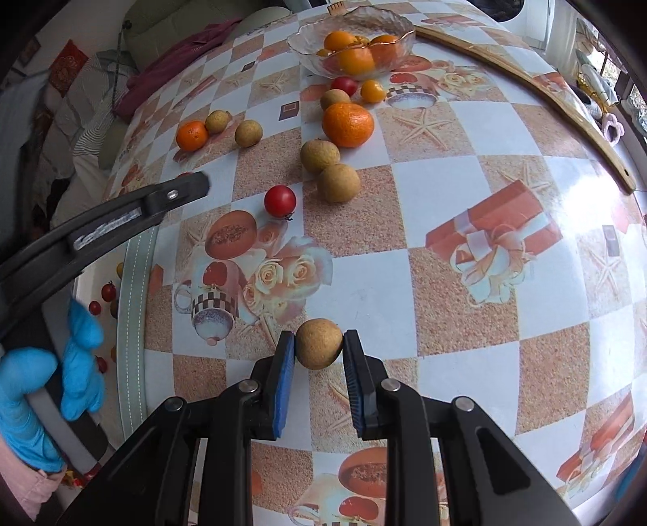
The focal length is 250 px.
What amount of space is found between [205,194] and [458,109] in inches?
8.25

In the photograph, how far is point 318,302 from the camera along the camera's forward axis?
153 mm

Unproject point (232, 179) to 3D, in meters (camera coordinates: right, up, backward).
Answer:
(-0.077, 0.087, -0.203)

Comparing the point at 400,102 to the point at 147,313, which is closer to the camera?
the point at 400,102

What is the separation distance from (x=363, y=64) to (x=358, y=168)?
0.109 m

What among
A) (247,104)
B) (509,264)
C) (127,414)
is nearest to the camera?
(509,264)

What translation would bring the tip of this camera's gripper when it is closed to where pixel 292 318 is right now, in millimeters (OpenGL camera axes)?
(-17, 10, -28)

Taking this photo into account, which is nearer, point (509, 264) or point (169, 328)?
point (509, 264)

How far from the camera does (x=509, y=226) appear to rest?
0.395 ft

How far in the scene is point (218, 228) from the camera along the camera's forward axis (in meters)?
0.195

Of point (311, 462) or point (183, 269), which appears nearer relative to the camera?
point (311, 462)

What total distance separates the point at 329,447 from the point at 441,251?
0.139 meters

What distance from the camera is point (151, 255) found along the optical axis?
221mm

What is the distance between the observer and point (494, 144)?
0.131 m

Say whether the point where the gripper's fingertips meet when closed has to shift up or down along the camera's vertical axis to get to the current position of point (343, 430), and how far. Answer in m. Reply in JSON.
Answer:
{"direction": "down", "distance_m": 0.058}

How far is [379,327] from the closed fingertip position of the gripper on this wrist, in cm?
3.6

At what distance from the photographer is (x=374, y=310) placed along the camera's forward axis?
0.141 meters

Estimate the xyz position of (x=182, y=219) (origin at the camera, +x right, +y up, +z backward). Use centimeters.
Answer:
(-13.5, 5.7, -21.6)

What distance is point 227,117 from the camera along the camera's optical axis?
22.0 cm

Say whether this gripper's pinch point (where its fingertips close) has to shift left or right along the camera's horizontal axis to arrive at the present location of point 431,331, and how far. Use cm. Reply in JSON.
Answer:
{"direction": "right", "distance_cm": 6.3}

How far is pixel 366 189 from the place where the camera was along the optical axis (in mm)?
159

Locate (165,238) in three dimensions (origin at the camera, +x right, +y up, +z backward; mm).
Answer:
(-157, 38, -220)

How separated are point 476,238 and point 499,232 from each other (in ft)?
0.058

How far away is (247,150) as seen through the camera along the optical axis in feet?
0.674

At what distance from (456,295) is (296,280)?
0.100 m

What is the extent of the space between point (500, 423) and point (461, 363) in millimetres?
51

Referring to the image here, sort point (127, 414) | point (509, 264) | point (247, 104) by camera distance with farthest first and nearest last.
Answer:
point (247, 104)
point (127, 414)
point (509, 264)
